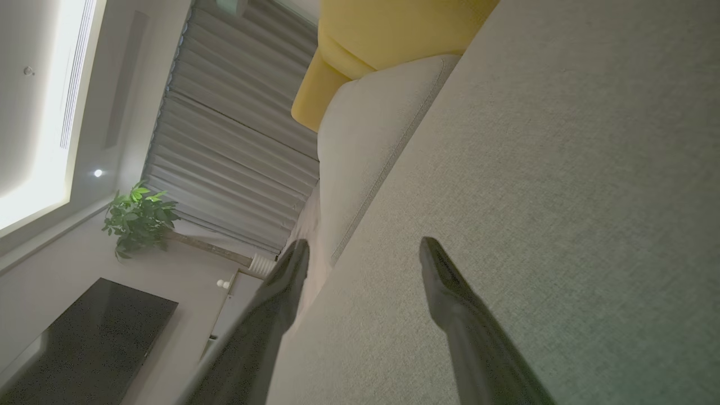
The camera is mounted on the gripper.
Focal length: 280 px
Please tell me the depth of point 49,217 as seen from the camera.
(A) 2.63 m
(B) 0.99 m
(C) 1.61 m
(A)

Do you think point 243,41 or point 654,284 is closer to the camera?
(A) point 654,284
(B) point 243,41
(A)

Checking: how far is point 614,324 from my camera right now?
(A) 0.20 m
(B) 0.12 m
(B)

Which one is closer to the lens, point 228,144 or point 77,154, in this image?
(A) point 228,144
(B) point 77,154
(B)

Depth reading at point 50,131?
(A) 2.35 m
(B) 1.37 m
(A)

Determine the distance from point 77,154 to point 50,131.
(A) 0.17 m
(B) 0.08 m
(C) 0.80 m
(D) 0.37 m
(D)

